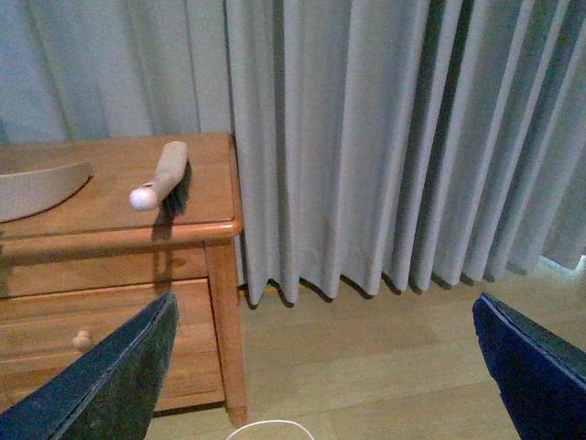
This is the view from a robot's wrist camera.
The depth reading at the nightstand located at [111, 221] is 0.47 meters.
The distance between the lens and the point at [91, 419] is 0.07 meters.
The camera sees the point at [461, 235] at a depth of 1.04 meters.
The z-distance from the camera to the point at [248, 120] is 0.77 meters.
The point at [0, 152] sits 0.66 meters from the camera.
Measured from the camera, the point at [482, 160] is 0.90 meters away.
